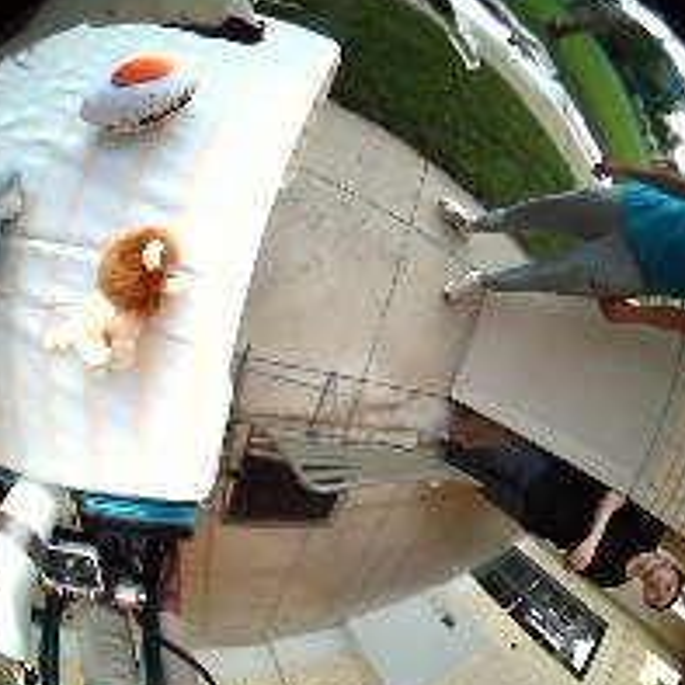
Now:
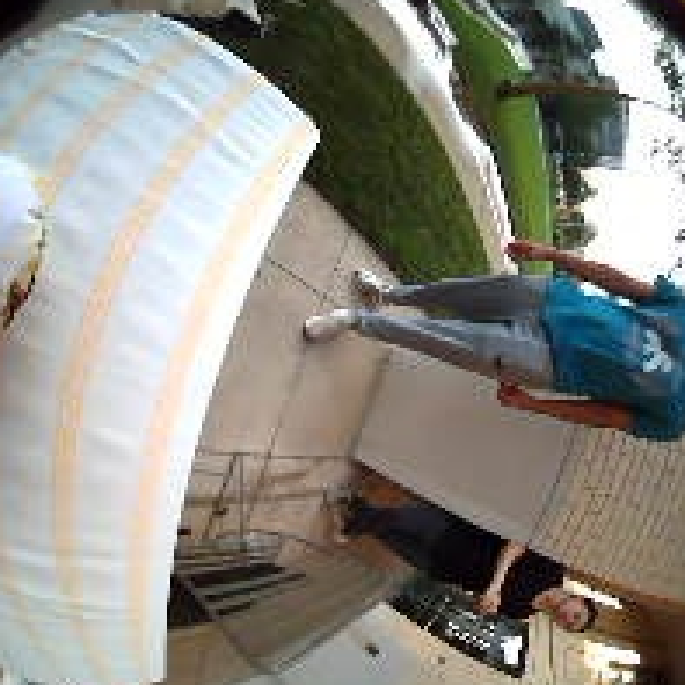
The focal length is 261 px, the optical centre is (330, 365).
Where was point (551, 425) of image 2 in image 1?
[655, 352]
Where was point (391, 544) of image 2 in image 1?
[484, 487]
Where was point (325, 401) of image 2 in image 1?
[418, 331]
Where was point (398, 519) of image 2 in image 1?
[495, 461]
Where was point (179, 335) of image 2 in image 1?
[261, 129]
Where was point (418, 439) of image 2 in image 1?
[518, 374]
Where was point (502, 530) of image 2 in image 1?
[603, 474]
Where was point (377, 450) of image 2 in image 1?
[475, 389]
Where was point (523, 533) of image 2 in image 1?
[625, 479]
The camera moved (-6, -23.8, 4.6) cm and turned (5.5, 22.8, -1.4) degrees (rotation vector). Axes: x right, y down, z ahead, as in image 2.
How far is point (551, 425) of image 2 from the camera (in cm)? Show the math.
In image 1: (655, 352)
Lens distortion: too large to triangulate
Depth ≈ 101.1 cm
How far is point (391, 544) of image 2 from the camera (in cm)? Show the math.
In image 1: (484, 487)
Lens distortion: too large to triangulate
Depth ≈ 126.2 cm
